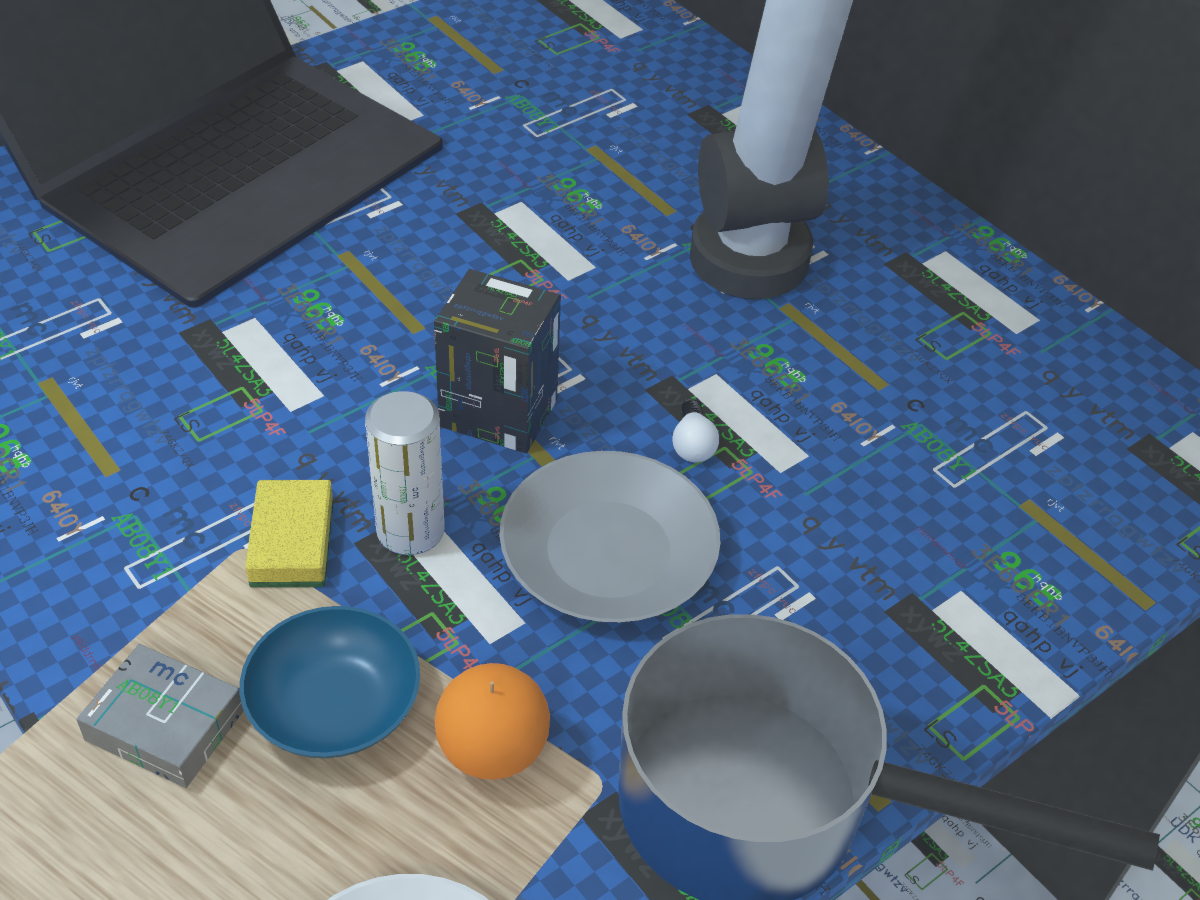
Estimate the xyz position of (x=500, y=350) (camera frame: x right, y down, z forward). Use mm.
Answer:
(-77, -77, 1162)

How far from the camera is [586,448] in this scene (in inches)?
49.06

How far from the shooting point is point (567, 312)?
1358 mm

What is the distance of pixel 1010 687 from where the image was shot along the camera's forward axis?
1.10 meters

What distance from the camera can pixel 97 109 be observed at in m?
1.45

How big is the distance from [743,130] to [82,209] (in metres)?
0.62

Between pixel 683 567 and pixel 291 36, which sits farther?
pixel 291 36

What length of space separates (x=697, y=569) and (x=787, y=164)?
1.231ft

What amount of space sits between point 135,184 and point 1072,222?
88.4 cm

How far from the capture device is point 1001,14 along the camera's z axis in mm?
1349

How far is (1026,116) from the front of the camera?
54.24 inches

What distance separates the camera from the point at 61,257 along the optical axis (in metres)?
1.38

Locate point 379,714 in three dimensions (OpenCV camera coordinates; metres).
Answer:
(-0.155, 0.187, 1.058)

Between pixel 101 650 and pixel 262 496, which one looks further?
pixel 262 496

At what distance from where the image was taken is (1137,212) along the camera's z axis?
1323mm

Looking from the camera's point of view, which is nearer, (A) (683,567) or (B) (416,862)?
(B) (416,862)

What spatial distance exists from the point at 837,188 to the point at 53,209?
0.76 m
